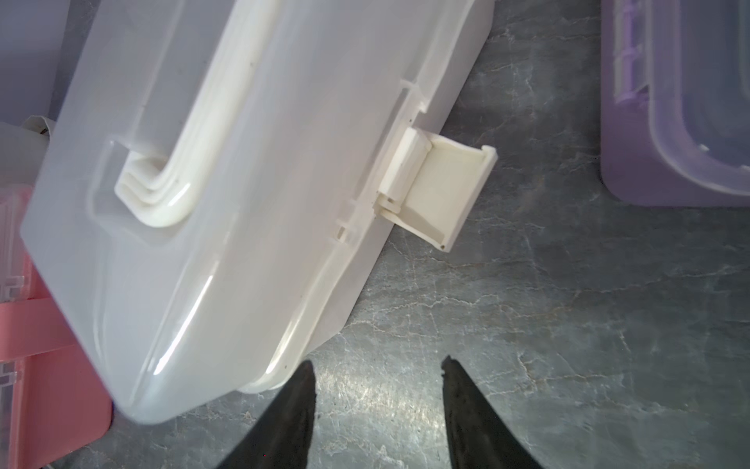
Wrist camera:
Do we move right or left to line up with the latch at (438,171)?
Answer: right
in the cam frame, jaws up or down toward the latch at (438,171)
Answer: up
how far do the fingers have to go forward to get to the latch at (438,171)
(Unit: m)
Answer: ~0.062m
